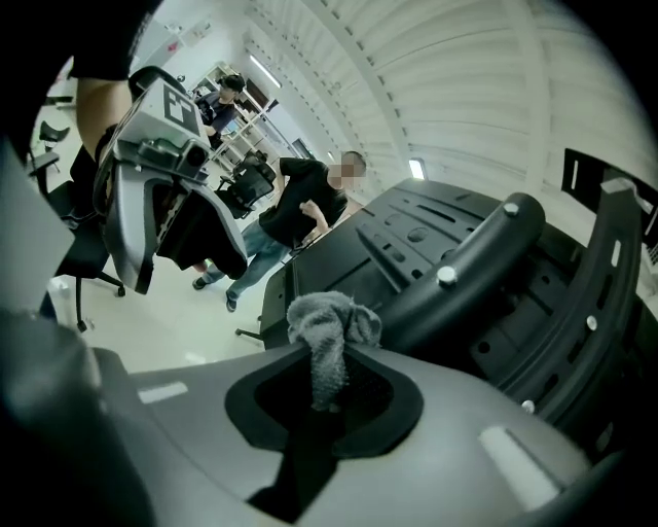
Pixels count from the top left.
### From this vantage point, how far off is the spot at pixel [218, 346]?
107.1 cm

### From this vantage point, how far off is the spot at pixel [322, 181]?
104.8 cm

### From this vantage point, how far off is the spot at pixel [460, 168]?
130.8 cm

